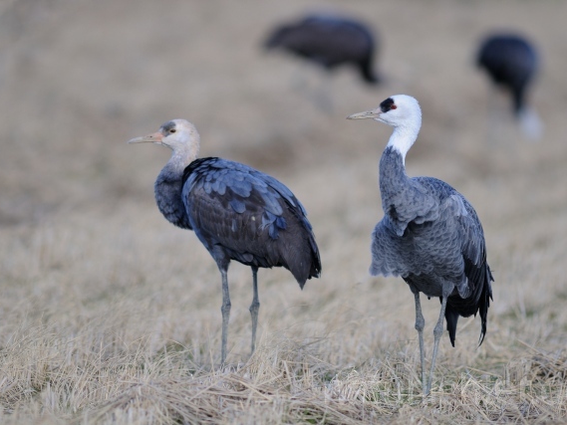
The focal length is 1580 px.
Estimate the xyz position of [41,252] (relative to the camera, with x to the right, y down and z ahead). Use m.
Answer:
(-2.15, 0.35, 14.01)

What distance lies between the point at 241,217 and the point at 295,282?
4.65 meters

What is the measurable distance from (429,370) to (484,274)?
0.71 m

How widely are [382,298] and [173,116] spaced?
1295 centimetres

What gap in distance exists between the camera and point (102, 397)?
822 centimetres

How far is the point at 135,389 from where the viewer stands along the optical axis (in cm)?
785

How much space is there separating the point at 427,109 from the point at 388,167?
845 inches

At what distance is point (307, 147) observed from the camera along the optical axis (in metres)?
25.8

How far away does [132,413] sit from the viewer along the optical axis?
7436 millimetres

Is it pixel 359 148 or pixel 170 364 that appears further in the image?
pixel 359 148

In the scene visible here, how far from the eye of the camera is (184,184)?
34.2ft

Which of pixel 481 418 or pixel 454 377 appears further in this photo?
pixel 454 377

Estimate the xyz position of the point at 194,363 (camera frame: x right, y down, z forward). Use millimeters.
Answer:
(-564, 964, 10022)

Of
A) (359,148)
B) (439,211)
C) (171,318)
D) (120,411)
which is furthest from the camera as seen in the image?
(359,148)

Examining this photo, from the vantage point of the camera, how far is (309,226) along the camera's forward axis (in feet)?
33.2

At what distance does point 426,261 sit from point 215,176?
5.27 feet

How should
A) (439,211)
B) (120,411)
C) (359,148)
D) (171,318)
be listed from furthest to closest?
(359,148)
(171,318)
(439,211)
(120,411)

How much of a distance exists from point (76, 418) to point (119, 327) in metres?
2.95

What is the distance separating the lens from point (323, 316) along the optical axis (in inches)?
464

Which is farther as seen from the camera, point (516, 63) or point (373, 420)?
point (516, 63)

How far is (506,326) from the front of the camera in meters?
12.6

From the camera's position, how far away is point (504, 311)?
13481 mm

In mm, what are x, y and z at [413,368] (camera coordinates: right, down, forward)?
(812, 981, 9877)
